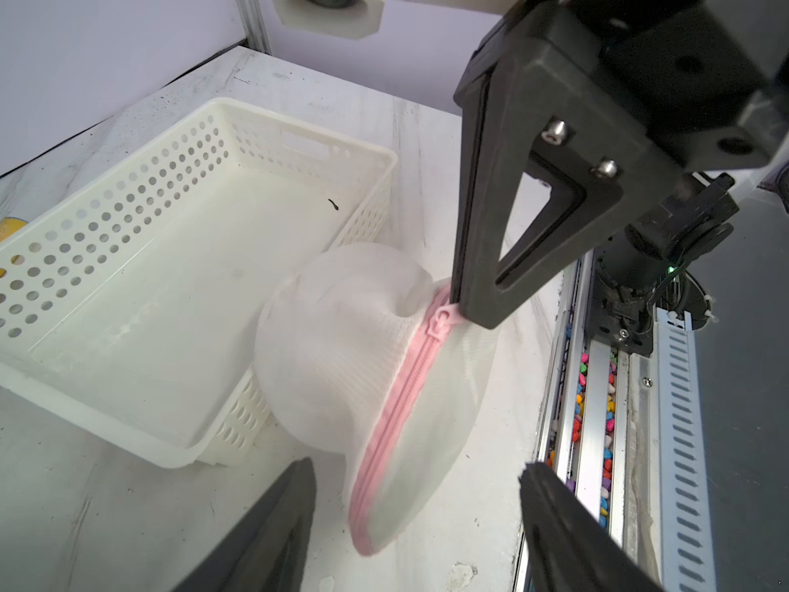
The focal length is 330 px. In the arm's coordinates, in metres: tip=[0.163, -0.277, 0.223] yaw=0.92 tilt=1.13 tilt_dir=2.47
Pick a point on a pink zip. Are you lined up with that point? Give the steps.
Pink zip: pixel (407, 389)
Where the gripper would land, going straight down: (406, 535)
Offset right in the image ≈ -0.004 m
Offset up in the image ≈ 0.032 m
Image right, in the arm's axes = (cos(yaw), sin(yaw)) = (cos(0.92), sin(0.92)) = (0.606, 0.796)
Image up, in the arm's axes = (-sin(yaw), cos(yaw)) = (-0.796, 0.606)
Move = offset right × image right + offset up × image up = -0.004 × (0.606, 0.796) + 0.032 × (-0.796, 0.606) = (-0.028, 0.016) m
New position = tip + move = (0.163, -0.277) + (-0.028, 0.016) = (0.135, -0.261) m
Length of the move = √((-0.028)² + 0.016²) = 0.032 m
Lined up (within 0.02 m)? 0.032 ≥ 0.02, so no
